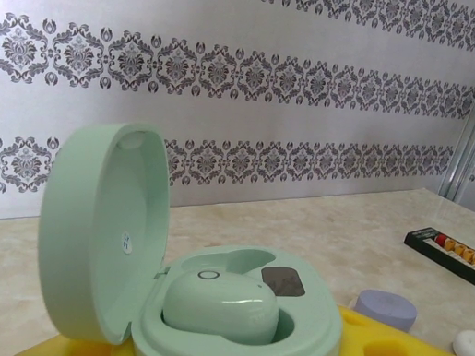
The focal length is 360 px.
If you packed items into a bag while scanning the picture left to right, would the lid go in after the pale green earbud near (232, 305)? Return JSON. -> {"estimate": "no"}
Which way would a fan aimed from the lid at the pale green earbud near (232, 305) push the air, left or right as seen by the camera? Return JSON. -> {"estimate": "right"}
